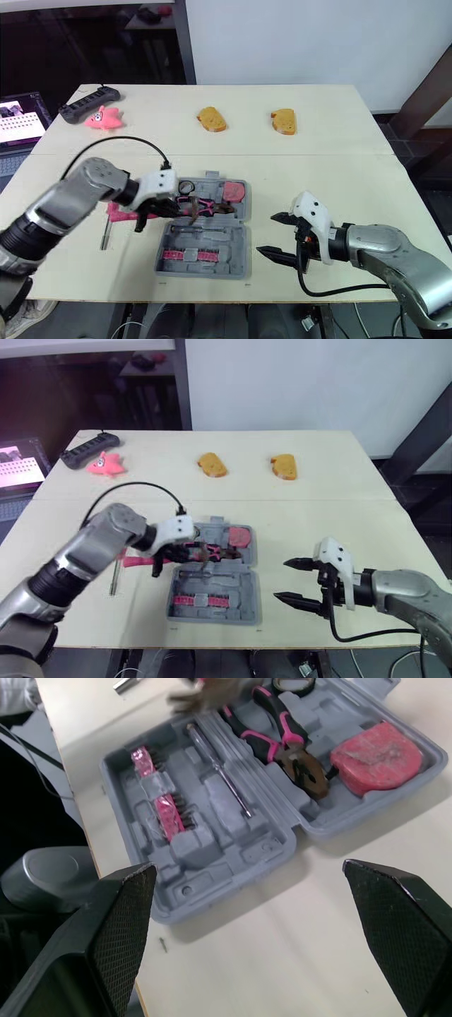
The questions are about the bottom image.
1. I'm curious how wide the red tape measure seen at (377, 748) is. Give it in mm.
Approximately 60 mm
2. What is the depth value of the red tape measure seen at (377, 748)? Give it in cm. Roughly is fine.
Approximately 22 cm
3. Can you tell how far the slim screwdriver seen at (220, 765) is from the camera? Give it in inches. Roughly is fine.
Approximately 10 in
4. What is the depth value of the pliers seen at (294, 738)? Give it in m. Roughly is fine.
Approximately 0.24 m
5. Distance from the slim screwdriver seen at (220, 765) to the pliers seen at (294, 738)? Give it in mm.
Approximately 70 mm
